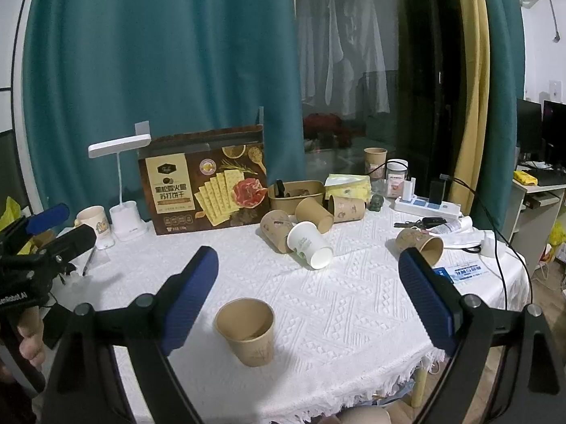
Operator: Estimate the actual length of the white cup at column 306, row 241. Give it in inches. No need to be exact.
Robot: ~4 inches.
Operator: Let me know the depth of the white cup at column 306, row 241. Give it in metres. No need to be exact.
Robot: ~0.46 metres.
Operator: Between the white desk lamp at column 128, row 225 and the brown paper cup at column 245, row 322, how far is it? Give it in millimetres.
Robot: ~509 millimetres.
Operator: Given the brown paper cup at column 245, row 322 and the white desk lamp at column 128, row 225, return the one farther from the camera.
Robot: The white desk lamp.
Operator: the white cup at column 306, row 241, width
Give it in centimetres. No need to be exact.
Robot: ~6 centimetres.
